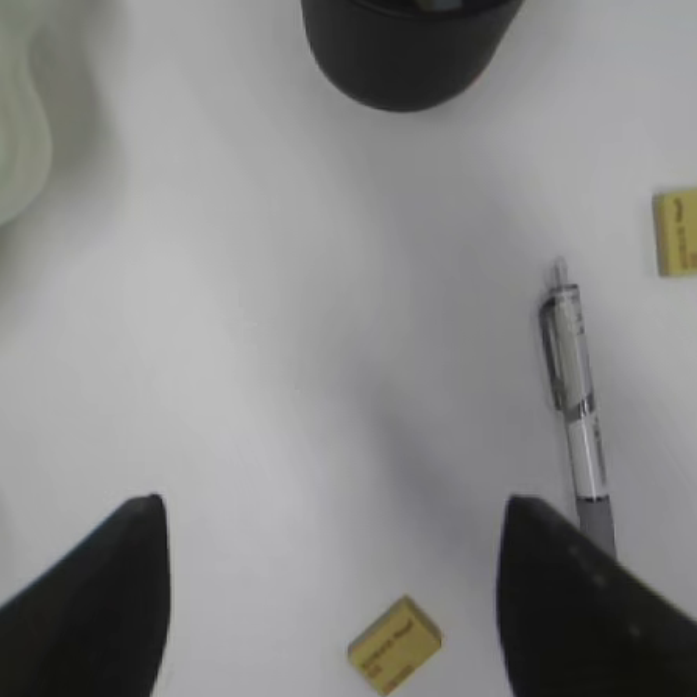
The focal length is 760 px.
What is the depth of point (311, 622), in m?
0.313
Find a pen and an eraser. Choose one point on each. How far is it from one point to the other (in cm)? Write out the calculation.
Pen: at (576, 406), depth: about 29.5 cm
Eraser: at (393, 643), depth: about 30.2 cm
Offset in the image plane: about 11.6 cm
Depth offset = 30.2 - 29.5 = 0.7 cm
Straight-line distance = sqrt(offset in the image plane^2 + depth offset^2) = sqrt(11.6^2 + 0.7^2) = 11.6 cm
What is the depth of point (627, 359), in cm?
30.1
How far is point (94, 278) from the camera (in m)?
0.309
